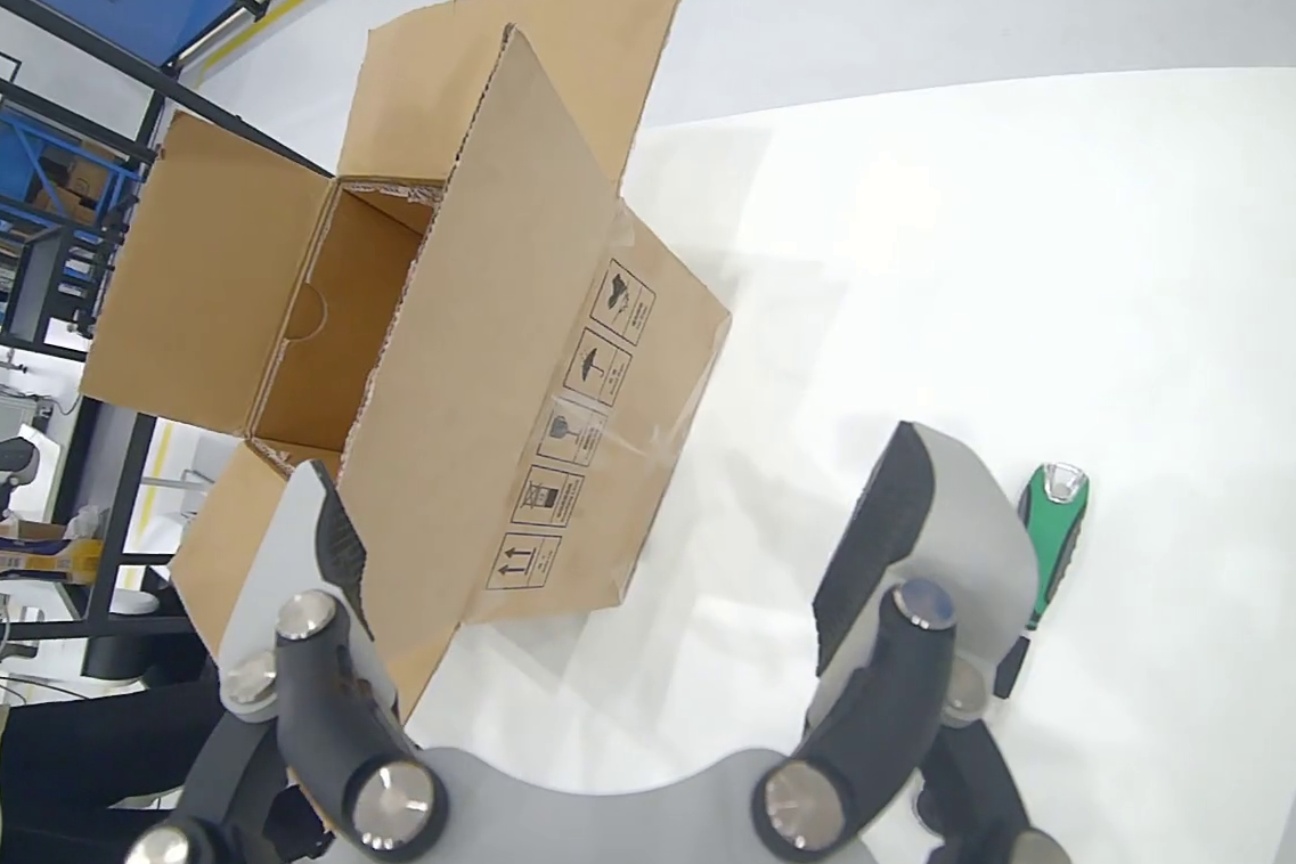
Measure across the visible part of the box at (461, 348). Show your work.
Physical size ≈ 47.4 cm
Edge pixels: (92, 395), (728, 315)
Size in the image = √((728 - 92)² + (395 - 315)²) = 641 px
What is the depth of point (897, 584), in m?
0.077
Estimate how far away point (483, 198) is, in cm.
20.7
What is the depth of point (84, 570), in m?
0.727
